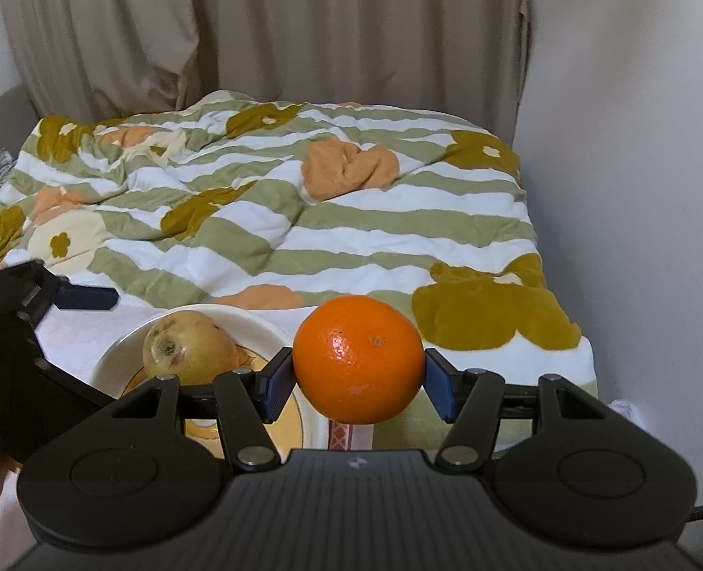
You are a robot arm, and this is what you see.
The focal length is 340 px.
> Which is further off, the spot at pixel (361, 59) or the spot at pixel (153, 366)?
the spot at pixel (361, 59)
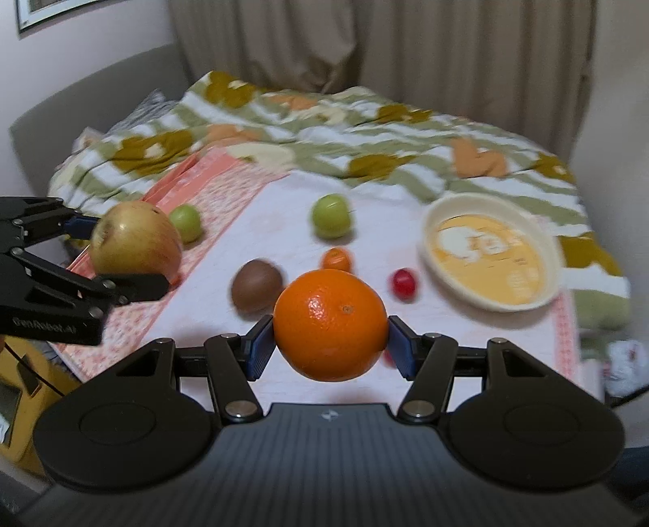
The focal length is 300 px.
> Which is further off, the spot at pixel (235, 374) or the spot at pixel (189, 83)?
the spot at pixel (189, 83)
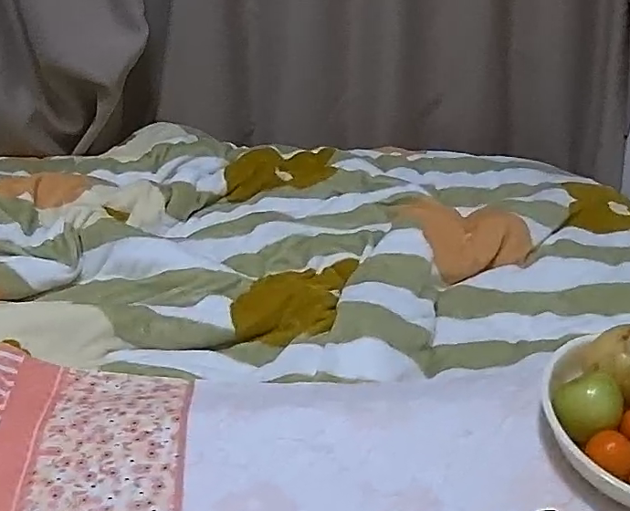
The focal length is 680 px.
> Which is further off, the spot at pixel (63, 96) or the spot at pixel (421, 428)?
the spot at pixel (63, 96)
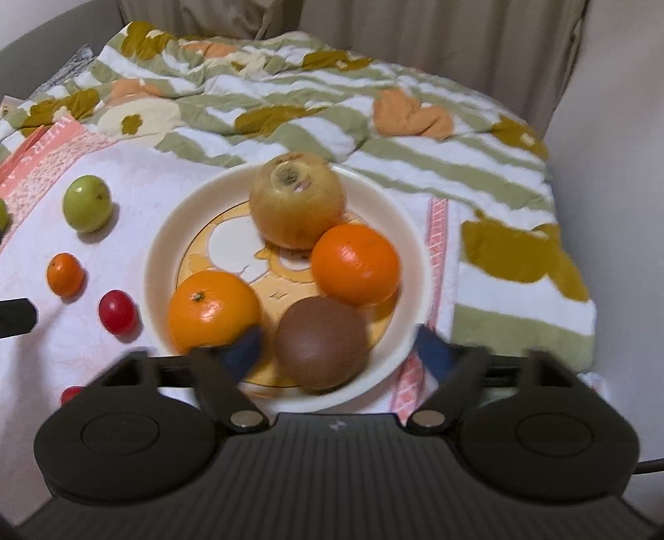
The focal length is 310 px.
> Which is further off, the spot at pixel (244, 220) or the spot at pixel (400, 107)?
the spot at pixel (400, 107)
